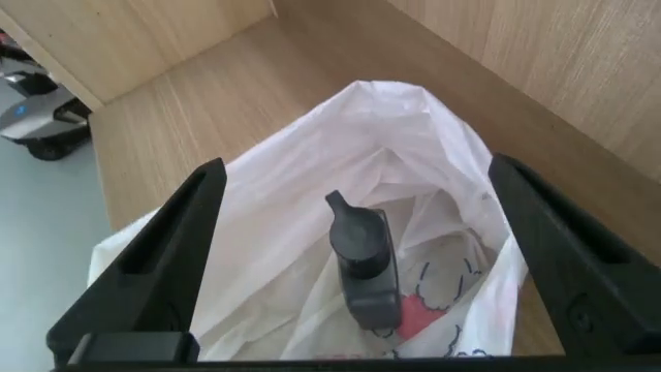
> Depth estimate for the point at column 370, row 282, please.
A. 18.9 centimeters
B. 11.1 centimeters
A
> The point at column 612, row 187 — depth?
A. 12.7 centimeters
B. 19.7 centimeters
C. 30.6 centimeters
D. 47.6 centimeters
C
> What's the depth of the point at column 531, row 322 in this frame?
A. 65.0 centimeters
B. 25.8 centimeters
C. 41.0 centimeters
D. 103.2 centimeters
B
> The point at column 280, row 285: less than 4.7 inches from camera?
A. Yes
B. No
B
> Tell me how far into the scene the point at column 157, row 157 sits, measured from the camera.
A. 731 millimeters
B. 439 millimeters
B
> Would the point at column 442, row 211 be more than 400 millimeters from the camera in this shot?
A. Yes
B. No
B
